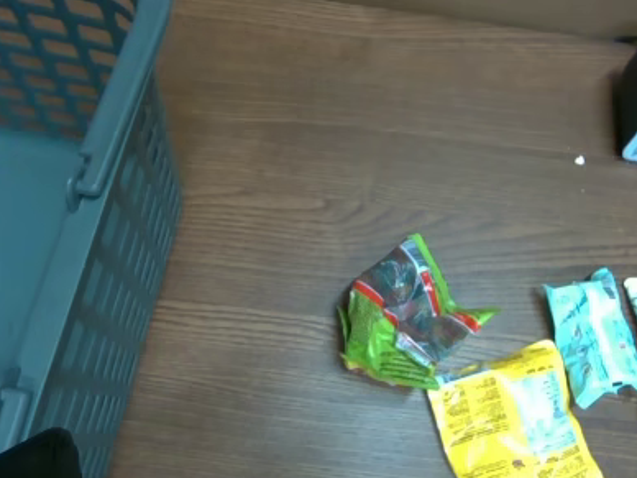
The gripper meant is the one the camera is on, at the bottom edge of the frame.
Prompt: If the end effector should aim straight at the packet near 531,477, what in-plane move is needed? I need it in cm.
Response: Right 15.9 centimeters, down 30.2 centimeters.

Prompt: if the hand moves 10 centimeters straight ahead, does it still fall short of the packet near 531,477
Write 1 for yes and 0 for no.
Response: 1

